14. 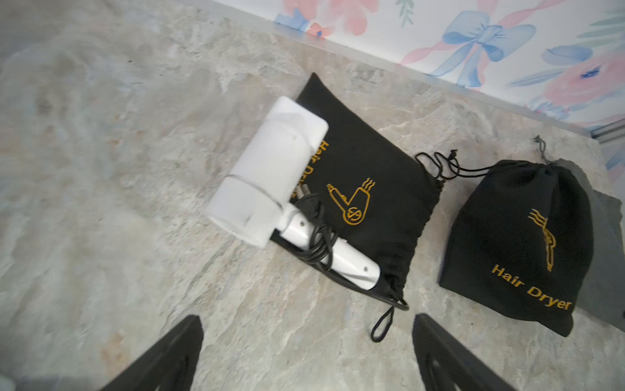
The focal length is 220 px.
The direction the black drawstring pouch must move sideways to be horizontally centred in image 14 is left.
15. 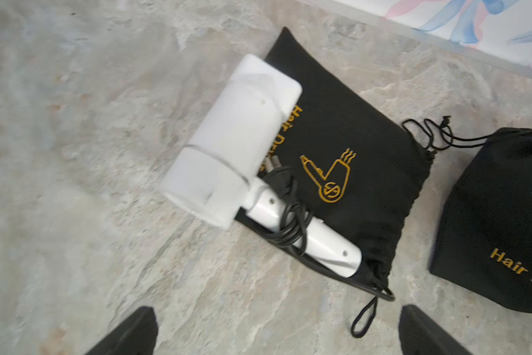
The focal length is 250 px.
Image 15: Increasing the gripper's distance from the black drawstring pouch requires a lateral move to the left.
